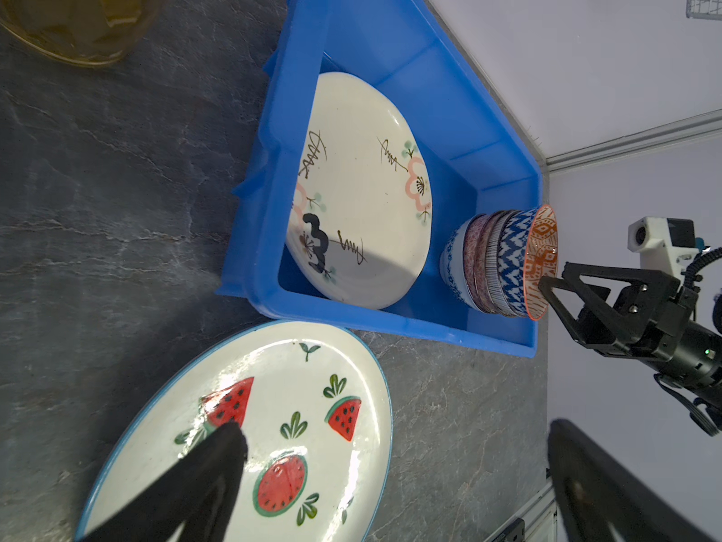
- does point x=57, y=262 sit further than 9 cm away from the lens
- Yes.
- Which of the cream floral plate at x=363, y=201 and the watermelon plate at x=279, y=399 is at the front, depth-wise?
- the watermelon plate
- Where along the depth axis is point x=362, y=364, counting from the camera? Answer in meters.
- 0.263 m or so.
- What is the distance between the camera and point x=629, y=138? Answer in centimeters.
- It's roughly 64.3 cm from the lens.
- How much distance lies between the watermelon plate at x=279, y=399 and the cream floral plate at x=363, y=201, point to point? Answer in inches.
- Close to 6.9 in.
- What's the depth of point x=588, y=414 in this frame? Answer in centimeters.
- The camera is 61.8 cm from point x=588, y=414.
